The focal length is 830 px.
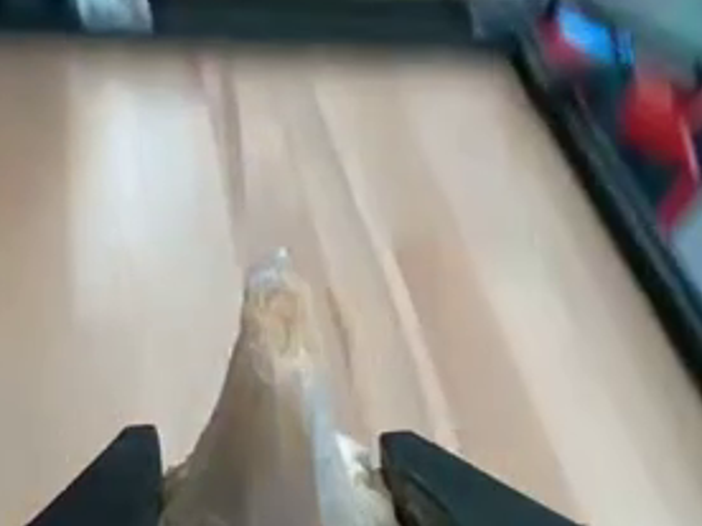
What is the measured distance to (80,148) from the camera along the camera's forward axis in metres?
0.502

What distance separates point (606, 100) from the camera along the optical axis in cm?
66.0

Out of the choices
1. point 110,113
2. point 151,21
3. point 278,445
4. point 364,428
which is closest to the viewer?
point 278,445

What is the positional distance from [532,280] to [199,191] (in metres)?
0.205

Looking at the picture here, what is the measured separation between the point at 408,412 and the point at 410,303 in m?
0.075

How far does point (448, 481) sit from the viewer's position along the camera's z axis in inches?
3.54

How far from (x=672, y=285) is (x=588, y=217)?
75mm

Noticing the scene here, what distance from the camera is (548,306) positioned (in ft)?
1.665

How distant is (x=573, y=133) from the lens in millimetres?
621

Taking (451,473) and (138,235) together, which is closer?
(451,473)

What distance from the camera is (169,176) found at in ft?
1.652

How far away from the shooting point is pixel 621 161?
608 mm

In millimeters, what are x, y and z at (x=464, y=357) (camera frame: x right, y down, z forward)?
(59, 51, 464)

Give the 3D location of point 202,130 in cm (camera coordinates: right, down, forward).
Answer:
(-9.8, -8.6, 54.2)

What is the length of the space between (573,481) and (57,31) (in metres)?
0.439

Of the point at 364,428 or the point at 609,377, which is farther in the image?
the point at 609,377

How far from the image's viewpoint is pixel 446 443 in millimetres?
421

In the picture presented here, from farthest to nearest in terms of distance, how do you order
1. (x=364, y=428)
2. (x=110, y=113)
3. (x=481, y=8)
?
(x=481, y=8) → (x=110, y=113) → (x=364, y=428)

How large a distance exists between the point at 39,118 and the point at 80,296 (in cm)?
15.2

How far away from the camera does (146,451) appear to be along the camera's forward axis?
94mm

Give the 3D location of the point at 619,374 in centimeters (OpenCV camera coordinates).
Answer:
(14.3, 6.2, 48.5)

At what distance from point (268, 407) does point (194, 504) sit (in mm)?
14

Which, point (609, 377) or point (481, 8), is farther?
point (481, 8)
